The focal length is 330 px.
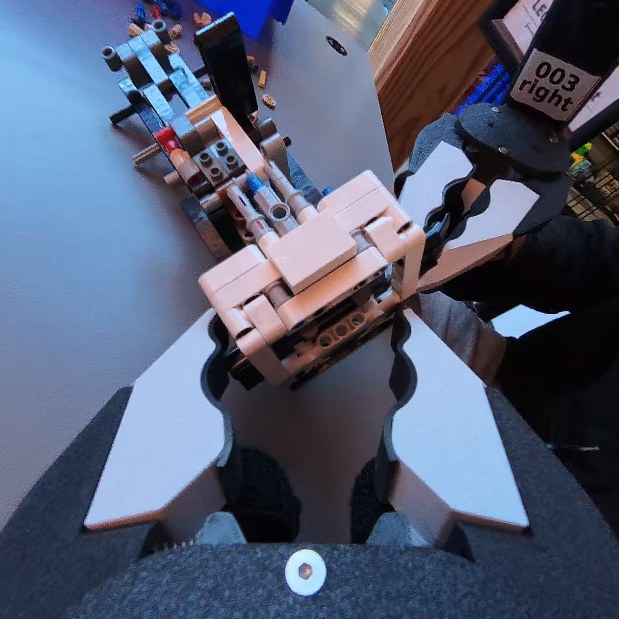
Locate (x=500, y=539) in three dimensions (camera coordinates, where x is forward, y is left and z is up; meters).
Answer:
(0.054, -0.034, -0.040)

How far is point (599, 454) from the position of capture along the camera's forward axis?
1.002ft

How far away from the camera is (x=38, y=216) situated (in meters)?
0.156

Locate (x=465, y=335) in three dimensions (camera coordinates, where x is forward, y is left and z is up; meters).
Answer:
(0.519, -0.247, -0.045)

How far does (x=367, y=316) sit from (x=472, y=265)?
0.245 ft

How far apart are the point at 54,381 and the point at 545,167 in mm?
267

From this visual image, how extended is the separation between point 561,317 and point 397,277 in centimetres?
54.7

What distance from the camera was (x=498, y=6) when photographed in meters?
0.519

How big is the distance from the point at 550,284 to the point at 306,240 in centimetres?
48.1

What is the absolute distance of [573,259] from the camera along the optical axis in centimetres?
44.5

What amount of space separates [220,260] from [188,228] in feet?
0.180

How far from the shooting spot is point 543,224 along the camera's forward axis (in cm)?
18.2

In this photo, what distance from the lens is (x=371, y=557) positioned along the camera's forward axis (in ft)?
0.156

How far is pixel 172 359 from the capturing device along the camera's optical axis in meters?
0.100

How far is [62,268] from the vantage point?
0.490ft

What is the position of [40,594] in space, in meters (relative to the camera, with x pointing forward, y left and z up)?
(0.046, 0.041, -0.044)

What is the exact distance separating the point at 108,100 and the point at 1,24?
60 millimetres

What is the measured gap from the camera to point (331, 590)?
4.4 cm
